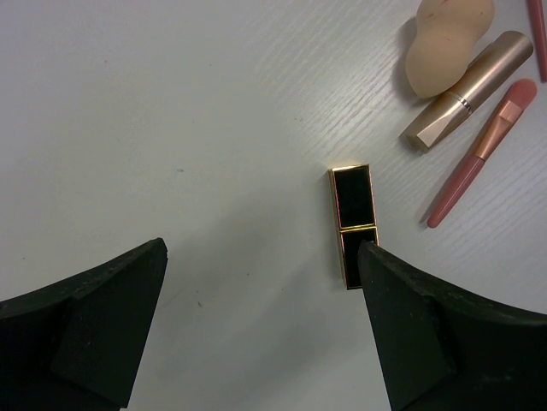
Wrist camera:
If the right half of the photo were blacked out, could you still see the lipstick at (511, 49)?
no

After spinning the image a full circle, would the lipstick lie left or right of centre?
right

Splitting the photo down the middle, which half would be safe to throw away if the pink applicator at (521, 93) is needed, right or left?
left

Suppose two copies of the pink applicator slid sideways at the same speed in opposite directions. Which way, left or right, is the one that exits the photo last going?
left

